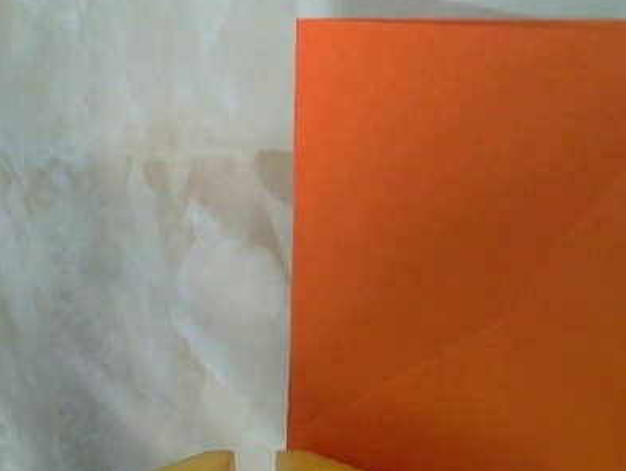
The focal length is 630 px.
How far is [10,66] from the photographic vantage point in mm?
170

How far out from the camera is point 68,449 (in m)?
0.18

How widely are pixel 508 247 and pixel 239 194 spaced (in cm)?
4.8

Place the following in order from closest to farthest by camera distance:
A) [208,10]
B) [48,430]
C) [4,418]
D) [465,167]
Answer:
[465,167], [208,10], [48,430], [4,418]

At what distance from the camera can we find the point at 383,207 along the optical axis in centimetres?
7.4

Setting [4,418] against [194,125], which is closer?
[194,125]

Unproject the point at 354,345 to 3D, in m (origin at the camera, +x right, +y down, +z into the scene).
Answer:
(0.005, 0.014, 0.081)

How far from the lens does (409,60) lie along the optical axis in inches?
2.69

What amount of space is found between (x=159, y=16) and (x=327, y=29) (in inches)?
1.85

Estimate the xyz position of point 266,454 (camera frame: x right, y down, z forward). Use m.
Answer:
(-0.008, 0.037, 0.106)

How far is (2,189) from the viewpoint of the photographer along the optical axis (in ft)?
0.63

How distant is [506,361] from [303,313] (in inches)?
1.13

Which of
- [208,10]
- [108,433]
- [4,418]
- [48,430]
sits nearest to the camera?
[208,10]

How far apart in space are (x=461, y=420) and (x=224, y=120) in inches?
2.25

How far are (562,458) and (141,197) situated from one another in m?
0.09

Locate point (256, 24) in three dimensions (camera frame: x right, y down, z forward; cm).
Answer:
(-0.8, -3.1, 9.1)

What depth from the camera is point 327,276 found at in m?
0.08

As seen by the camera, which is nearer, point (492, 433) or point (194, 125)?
point (492, 433)

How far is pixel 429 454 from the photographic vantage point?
0.250 feet

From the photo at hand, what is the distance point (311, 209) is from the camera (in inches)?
3.22

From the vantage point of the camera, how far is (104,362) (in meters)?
0.15

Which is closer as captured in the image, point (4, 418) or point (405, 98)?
point (405, 98)
